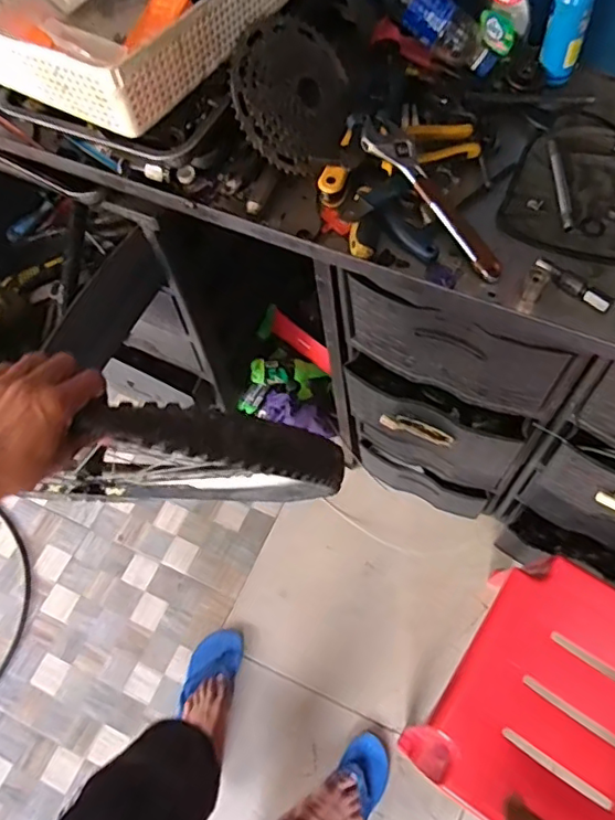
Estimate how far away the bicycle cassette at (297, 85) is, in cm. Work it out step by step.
Opposite edges: (289, 15), (289, 174)
Physical span ~ 18.9 cm
Span in the image = 174 - 15 = 159 px
Focal length ~ 620 px
Depth = focal length * physical span / span in the image = 620 * 18.9 / 159 = 73.7 cm
